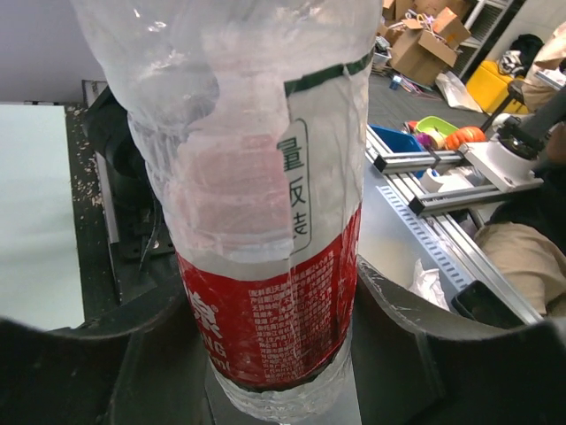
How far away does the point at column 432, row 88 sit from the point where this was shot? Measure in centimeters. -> 372.9 centimeters
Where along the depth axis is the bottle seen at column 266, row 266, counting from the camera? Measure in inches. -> 2.9 inches
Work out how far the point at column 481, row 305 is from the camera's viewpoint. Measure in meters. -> 0.500 meters
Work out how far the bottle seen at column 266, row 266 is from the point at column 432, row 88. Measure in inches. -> 166.2 inches
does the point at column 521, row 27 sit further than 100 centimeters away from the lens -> yes
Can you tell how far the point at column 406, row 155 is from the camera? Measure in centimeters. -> 73.4 centimeters
